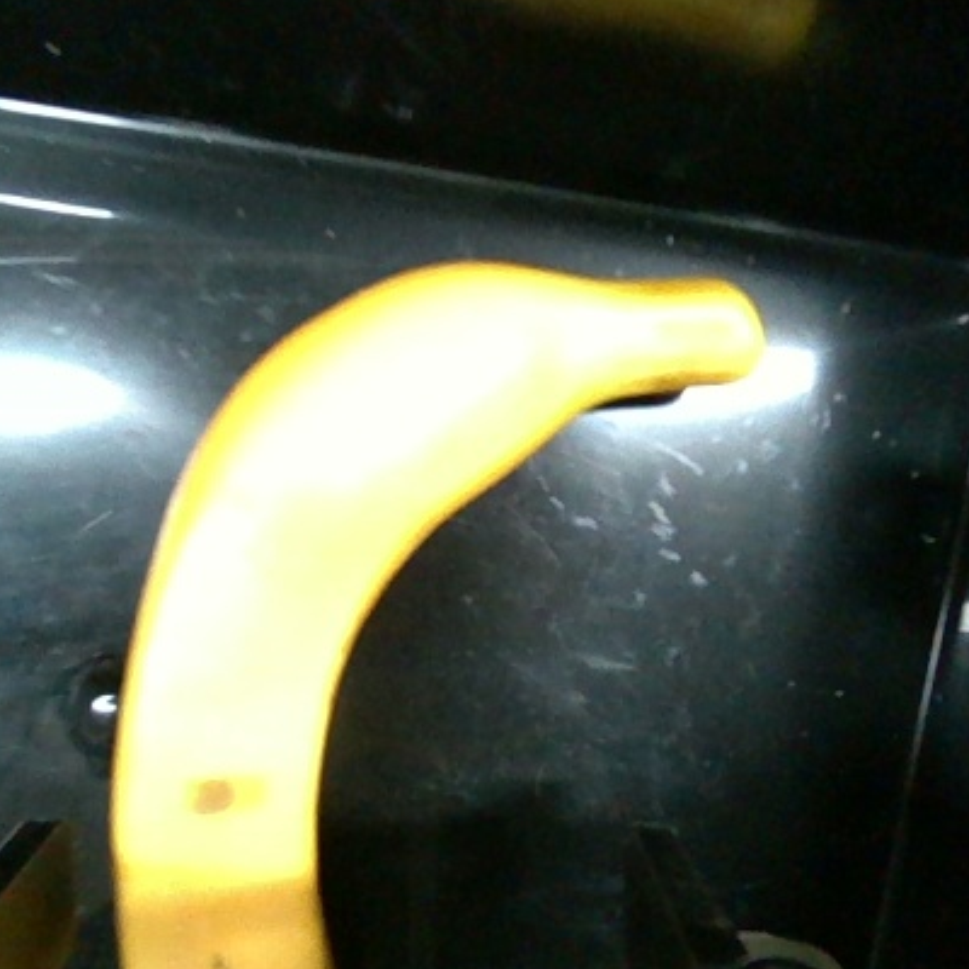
Reaching the banana located at column 434, row 379 means the fingers travel 14 mm right, 85 mm up and 23 mm back.
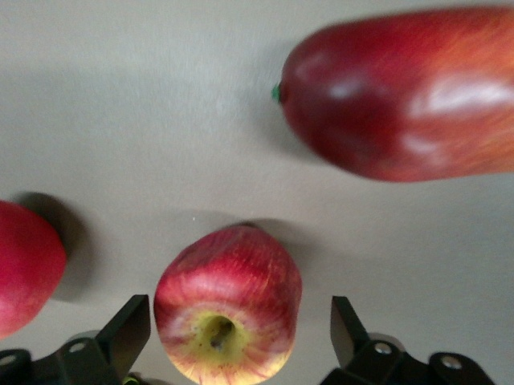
Reaching the apple located at column 229, row 293 means the fingers travel 2 mm left, 27 mm up and 38 mm back.
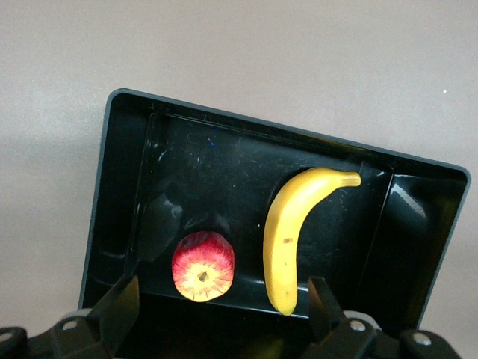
Reaching the banana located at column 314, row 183 means the fingers travel 89 mm right, 48 mm up and 153 mm forward.
